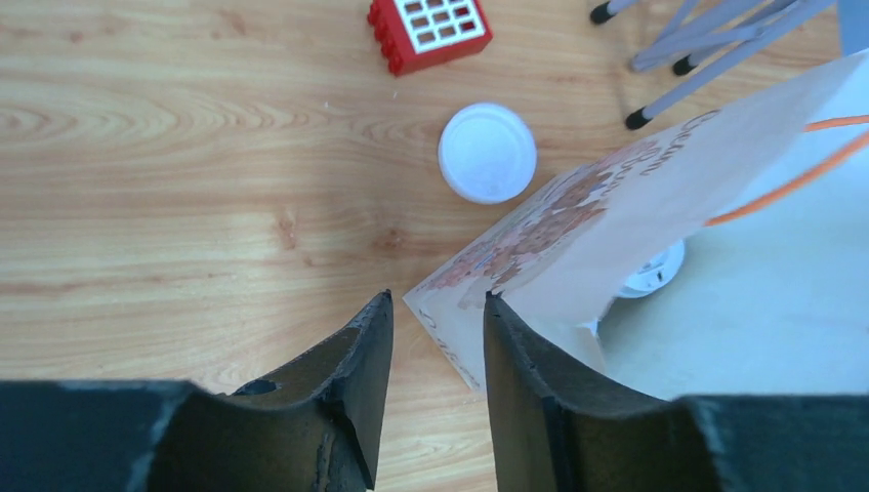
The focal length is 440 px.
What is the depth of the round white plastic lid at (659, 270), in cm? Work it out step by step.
Real size ~ 6.2 cm
Edge pixels: (621, 297), (684, 254)
Size in the image = sqrt((684 - 621)**2 + (297 - 254)**2) = 76 px
Distance from the camera = focal length * real size / size in the image = 440 * 6.2 / 76 = 35.9 cm
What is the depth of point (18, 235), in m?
0.31
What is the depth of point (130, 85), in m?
0.34
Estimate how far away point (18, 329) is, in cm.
31.0
